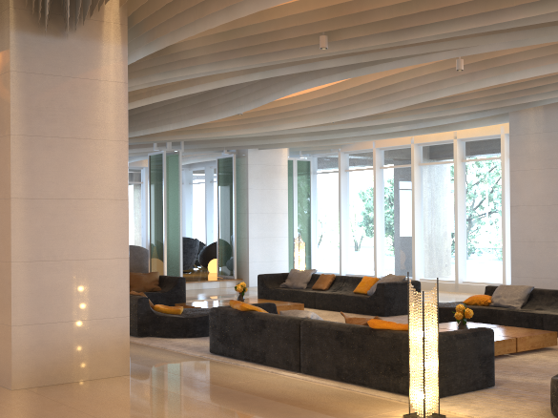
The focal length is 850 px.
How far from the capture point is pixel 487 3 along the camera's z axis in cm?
787

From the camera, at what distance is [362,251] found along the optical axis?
72.3 ft

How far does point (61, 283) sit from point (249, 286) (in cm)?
1299

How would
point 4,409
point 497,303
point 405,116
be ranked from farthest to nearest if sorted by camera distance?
point 405,116 > point 497,303 > point 4,409

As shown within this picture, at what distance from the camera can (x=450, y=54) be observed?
9.72m

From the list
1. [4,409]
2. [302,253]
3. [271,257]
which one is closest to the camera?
[4,409]

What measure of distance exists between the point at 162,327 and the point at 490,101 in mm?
6456

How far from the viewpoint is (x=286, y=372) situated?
355 inches

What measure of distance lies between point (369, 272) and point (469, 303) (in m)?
9.11

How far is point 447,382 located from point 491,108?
7.50 metres

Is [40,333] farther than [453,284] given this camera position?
No

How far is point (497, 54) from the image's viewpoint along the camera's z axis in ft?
35.7

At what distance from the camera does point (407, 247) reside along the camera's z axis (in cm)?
2070

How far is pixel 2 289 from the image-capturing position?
8.64 metres

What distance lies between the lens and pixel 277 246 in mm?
22119

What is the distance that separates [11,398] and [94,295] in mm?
1375

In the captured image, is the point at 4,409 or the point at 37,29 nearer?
the point at 4,409

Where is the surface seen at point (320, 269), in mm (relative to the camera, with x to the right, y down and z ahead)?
(1147, 1687, 23506)

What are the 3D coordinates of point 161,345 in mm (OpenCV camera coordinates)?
(-1532, 1796, 11199)

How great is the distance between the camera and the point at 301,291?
16.0 meters

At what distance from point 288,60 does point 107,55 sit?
6.97ft

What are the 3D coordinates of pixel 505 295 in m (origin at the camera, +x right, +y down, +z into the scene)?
(3.39, 1.30, 12.50)

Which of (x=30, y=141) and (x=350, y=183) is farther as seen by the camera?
(x=350, y=183)
